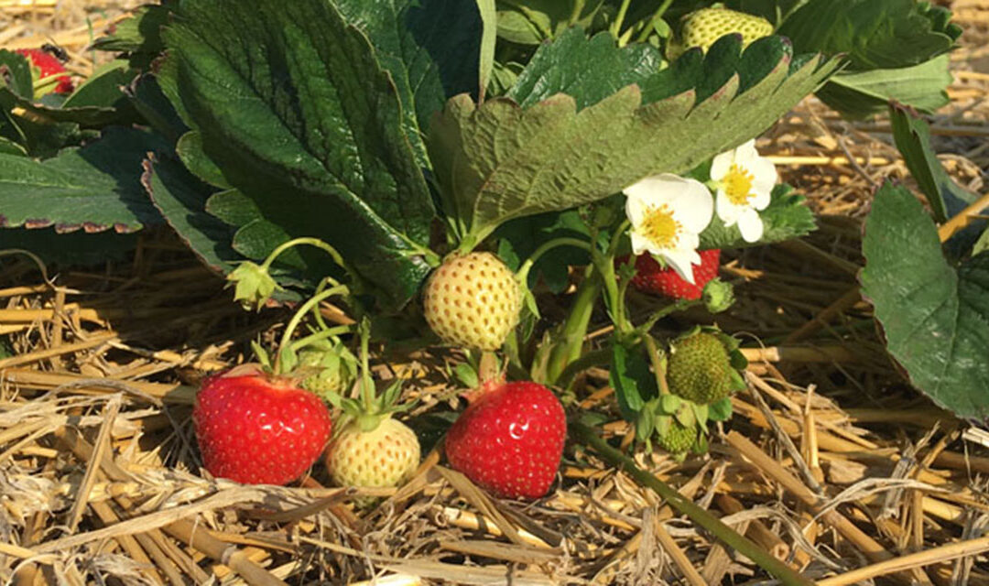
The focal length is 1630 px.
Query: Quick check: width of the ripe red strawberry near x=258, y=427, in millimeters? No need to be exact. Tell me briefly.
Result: Looks like 35 mm.
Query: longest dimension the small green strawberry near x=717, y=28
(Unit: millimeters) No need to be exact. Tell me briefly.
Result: About 30 mm.
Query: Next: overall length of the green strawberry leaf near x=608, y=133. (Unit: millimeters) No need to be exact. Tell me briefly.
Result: close to 104 mm
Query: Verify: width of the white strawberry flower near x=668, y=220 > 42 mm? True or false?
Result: False.
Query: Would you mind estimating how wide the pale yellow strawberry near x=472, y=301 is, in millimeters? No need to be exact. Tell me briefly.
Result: Around 25 mm, I'd say.
